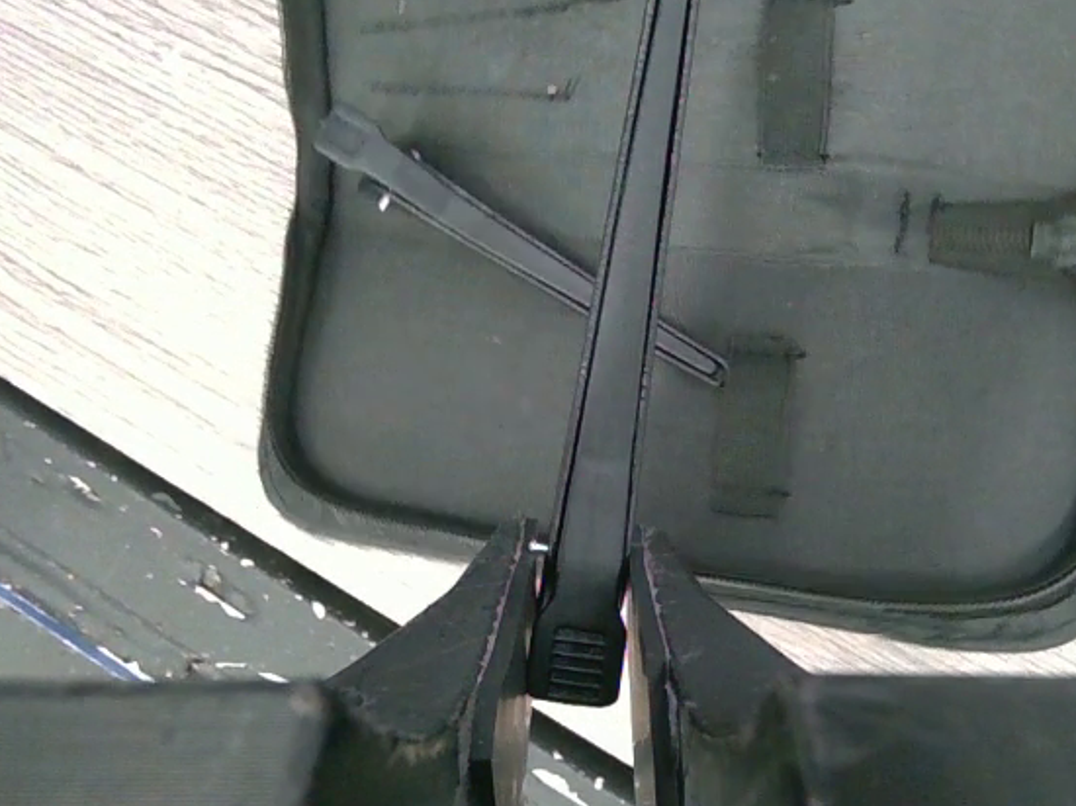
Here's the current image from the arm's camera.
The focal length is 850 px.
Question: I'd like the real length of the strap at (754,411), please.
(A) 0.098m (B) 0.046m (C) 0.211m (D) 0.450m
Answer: (B) 0.046m

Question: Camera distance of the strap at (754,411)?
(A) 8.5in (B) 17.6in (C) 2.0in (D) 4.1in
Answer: (A) 8.5in

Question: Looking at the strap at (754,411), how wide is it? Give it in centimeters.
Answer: 1.8cm.

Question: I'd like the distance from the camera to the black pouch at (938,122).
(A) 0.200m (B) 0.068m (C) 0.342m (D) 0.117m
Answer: (A) 0.200m

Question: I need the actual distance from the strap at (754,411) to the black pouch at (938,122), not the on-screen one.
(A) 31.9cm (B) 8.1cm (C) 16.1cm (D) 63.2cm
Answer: (B) 8.1cm

